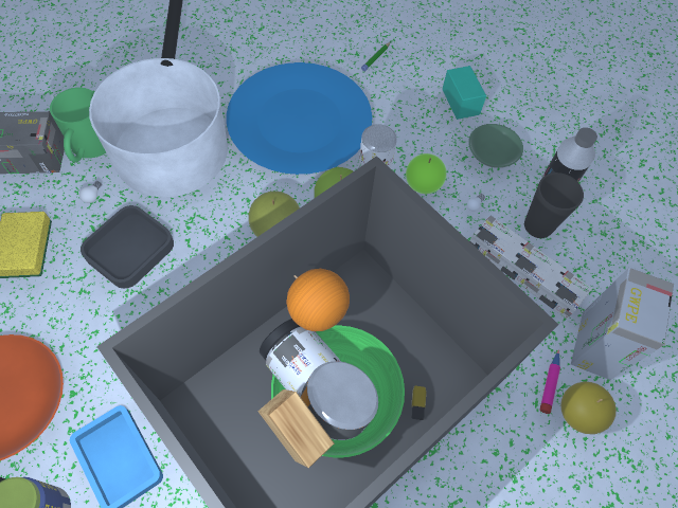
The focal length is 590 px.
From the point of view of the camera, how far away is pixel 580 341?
85.6 centimetres

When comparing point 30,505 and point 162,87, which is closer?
point 30,505

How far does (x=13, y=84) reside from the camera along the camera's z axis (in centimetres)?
107.7

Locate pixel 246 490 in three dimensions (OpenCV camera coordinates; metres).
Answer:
(-0.120, 0.306, 0.759)

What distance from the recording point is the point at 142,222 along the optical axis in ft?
3.096

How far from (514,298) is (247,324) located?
36.8cm

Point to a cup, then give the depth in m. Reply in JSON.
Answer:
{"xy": [556, 195], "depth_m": 0.933}

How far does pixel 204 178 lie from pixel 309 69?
30.6cm

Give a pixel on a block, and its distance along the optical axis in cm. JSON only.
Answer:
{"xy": [463, 92], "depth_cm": 103.8}

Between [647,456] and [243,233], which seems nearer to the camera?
[647,456]

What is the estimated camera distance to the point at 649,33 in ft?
3.950

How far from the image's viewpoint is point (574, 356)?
0.854m

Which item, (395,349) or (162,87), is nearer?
(395,349)

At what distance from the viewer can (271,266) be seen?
29.34 inches

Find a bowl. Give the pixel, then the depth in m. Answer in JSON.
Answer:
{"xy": [496, 145], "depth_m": 1.044}

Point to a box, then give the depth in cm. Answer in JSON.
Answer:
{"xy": [530, 267], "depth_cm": 88.9}

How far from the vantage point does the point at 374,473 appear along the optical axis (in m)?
0.774

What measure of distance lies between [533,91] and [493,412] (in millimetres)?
625

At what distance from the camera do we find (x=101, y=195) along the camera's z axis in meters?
0.969

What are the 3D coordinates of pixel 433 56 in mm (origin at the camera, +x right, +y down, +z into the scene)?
(185, -387, 1150)

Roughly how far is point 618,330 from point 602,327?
0.157 ft
